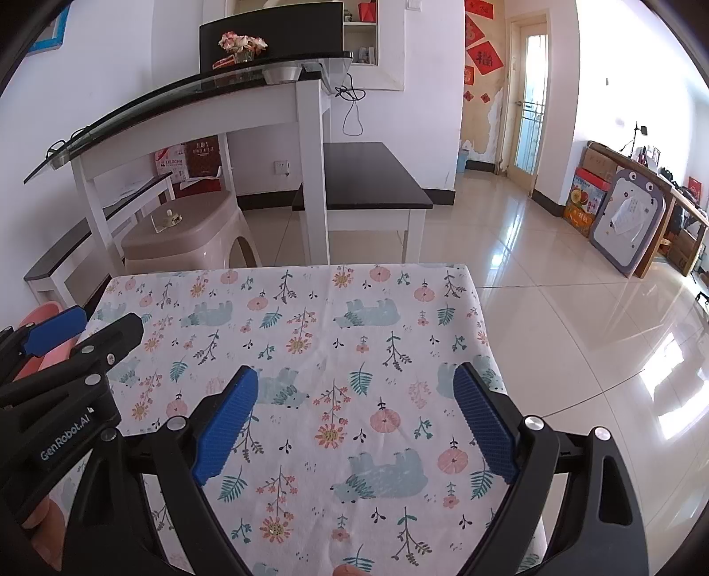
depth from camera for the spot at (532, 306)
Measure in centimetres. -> around 100.6 cm
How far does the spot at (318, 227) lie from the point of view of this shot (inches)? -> around 21.0 in
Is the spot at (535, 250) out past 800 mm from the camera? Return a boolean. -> true
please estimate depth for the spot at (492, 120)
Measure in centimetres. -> around 228.8 cm
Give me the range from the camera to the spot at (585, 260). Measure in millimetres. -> around 1317 mm
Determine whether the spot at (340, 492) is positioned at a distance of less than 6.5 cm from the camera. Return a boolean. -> false
